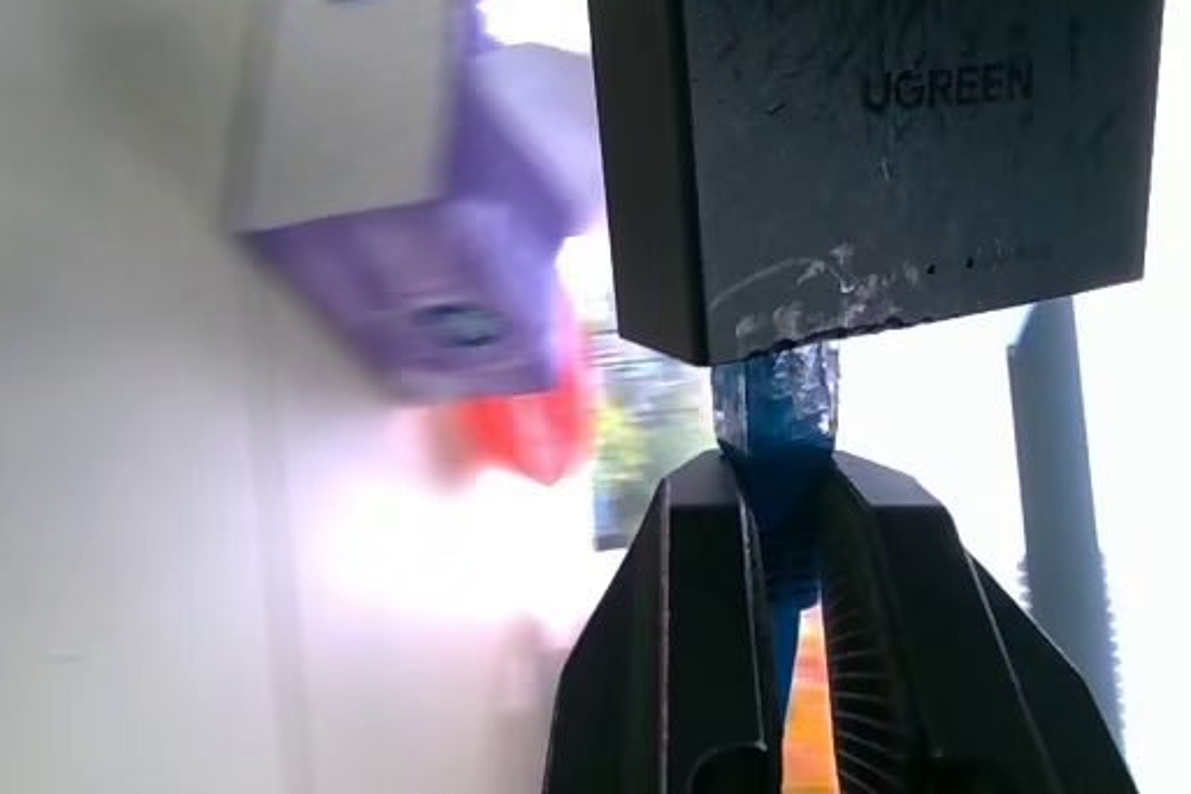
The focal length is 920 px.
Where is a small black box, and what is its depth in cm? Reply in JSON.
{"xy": [874, 75], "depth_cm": 7.3}
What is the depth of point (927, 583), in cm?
7.0
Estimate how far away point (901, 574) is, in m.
0.071
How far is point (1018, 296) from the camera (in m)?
0.082
